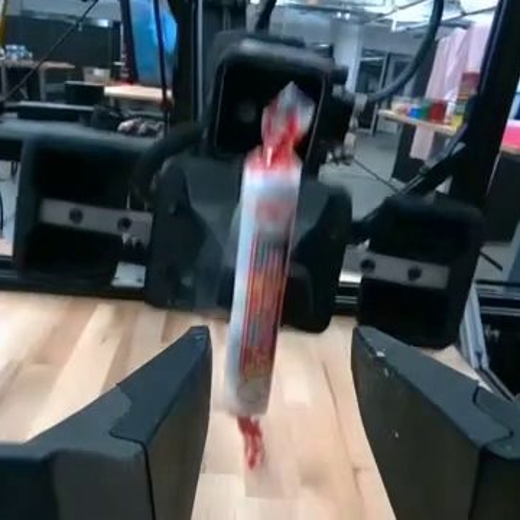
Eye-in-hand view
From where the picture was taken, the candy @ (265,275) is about 11 cm away.
